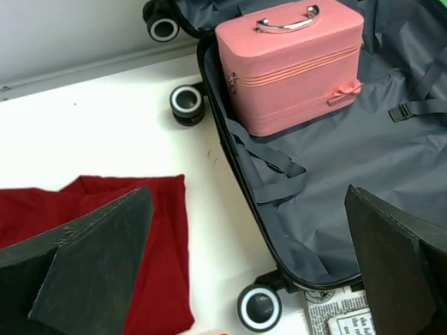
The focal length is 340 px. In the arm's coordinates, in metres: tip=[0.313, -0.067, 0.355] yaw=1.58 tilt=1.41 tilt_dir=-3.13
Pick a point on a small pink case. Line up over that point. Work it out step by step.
Small pink case: pixel (289, 62)
Spot straight below the gripper: (251, 294)
Gap right in the image: about 0.047 m
Gap up in the image: about 0.270 m
Image right, in the arm's axes = (cos(yaw), sin(yaw)) = (cos(1.58), sin(1.58)) = (-0.009, 1.000)
Image up, in the arm's axes = (-sin(yaw), cos(yaw)) = (-1.000, -0.009)
Move = gap right * image right + gap up * image up = 0.047 * (-0.009, 1.000) + 0.270 * (-1.000, -0.009) = (-0.270, 0.045) m
Target = tip + move = (0.313, -0.067) + (-0.270, 0.045) = (0.043, -0.022) m
Distance to move = sqrt((-0.270)^2 + 0.045^2) = 0.274 m
Lined up to begin with (within 0.02 m)? 0.274 >= 0.02, so no
